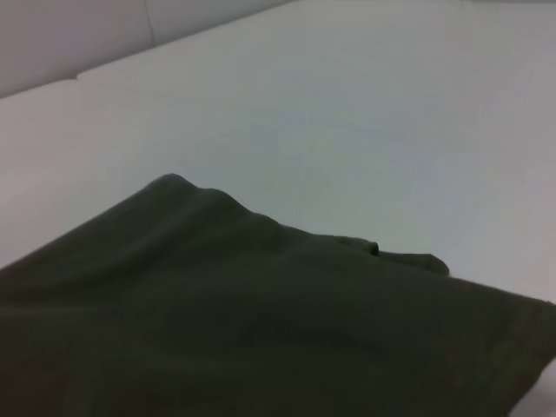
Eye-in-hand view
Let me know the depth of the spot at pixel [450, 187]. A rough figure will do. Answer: 40 cm
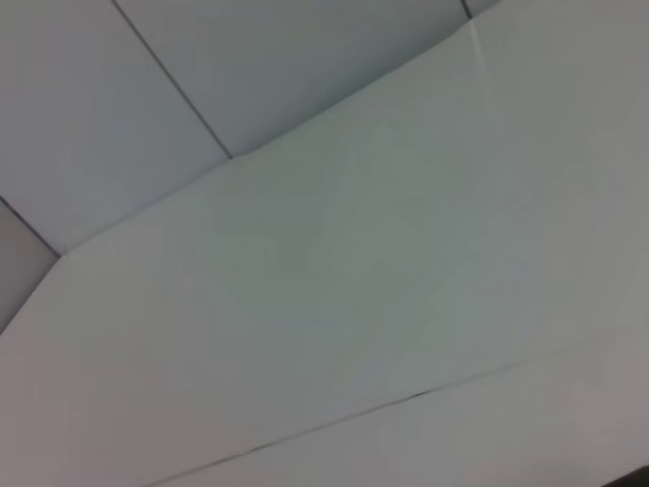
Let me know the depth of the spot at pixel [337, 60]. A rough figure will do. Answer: 83 cm
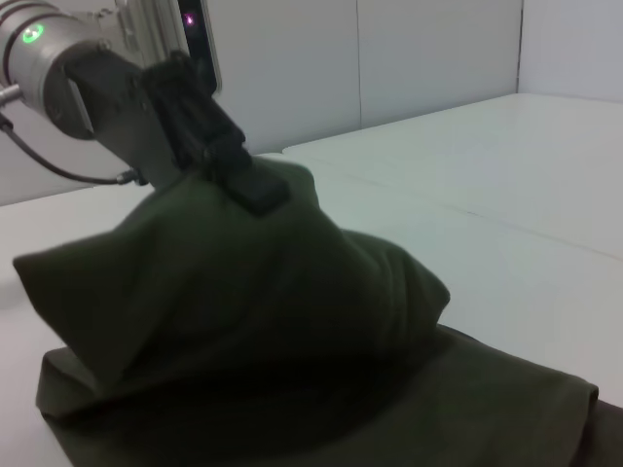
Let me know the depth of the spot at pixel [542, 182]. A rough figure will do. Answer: 70 cm
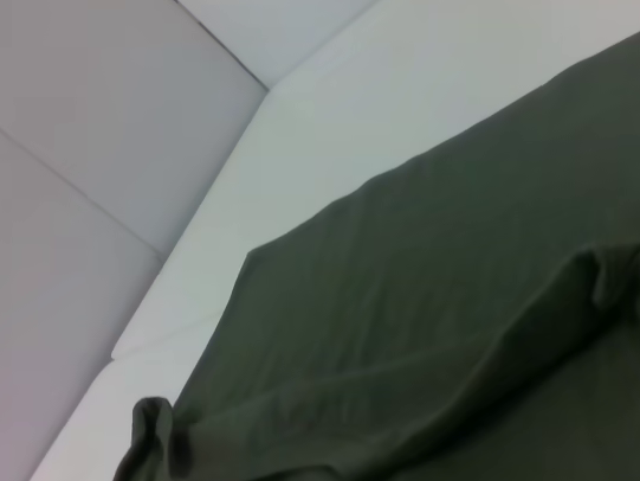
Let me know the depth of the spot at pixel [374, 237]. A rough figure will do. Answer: 57 cm
